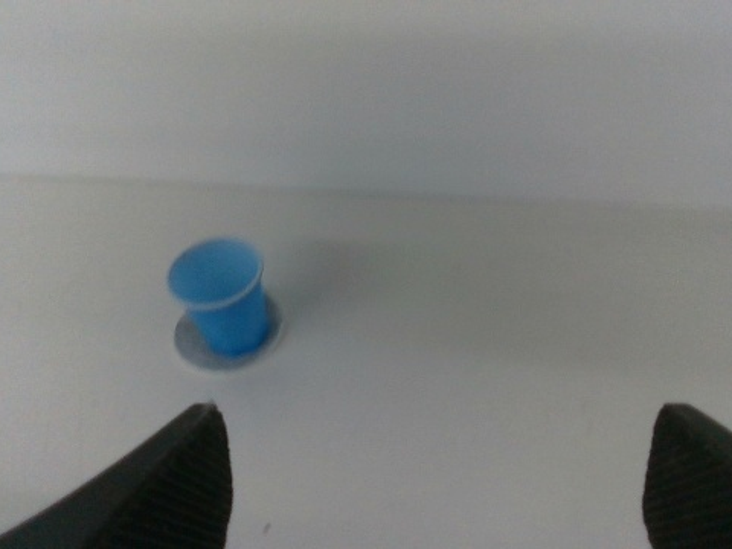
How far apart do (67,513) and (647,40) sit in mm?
568

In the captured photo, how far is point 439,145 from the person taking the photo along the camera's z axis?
0.645 m

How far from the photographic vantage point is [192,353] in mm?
576

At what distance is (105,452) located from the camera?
20.41 inches

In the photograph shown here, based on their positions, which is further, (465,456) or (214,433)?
(465,456)

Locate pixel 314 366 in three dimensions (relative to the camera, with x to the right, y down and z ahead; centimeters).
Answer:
(-4.1, 7.4, 55.7)

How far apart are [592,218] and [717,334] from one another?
16.2 centimetres

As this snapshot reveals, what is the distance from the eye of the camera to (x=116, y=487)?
0.089m

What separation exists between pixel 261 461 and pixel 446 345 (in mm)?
172

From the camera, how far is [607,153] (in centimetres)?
62.1

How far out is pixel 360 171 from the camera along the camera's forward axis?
2.229 feet

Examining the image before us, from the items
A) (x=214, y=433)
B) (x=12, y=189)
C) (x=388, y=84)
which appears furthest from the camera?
(x=12, y=189)

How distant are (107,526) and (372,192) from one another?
2.064 ft

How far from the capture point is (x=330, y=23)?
0.573 m

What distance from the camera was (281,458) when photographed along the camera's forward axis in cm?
50.1

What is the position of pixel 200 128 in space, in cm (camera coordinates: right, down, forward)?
(-16.0, -14.1, 67.5)

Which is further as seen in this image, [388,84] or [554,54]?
[388,84]

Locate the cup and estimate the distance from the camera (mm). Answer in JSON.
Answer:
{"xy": [218, 298], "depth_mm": 543}
